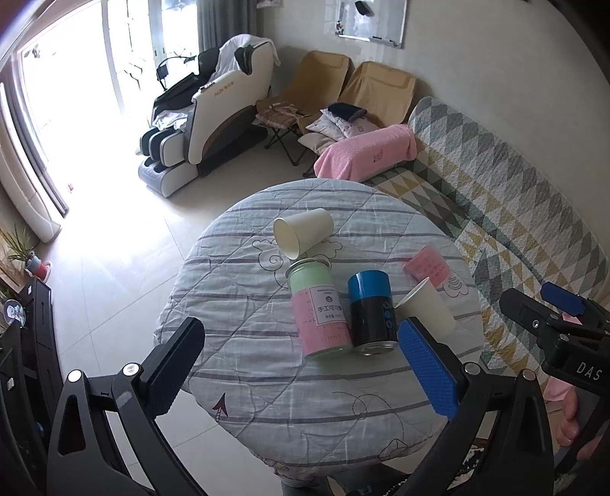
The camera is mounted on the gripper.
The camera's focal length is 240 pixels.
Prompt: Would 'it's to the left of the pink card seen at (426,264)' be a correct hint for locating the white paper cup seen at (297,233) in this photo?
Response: yes

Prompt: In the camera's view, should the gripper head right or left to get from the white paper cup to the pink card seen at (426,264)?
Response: right

